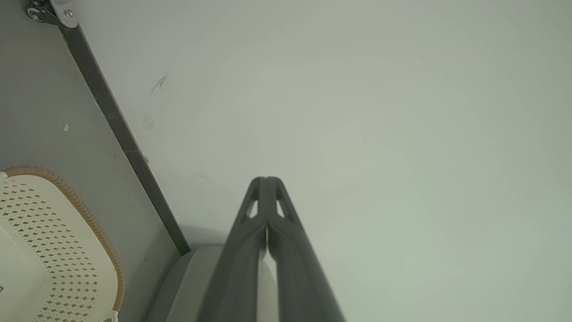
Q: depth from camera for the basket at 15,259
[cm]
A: Roughly 36.7 centimeters.
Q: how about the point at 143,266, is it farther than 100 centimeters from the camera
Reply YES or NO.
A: NO
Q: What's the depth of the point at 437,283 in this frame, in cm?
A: Roughly 86.2 centimeters from the viewpoint.
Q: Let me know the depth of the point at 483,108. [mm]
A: 536 millimeters.
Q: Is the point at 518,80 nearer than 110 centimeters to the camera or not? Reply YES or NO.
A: YES
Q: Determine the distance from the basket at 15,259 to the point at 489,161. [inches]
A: Roughly 36.9 inches in a straight line.
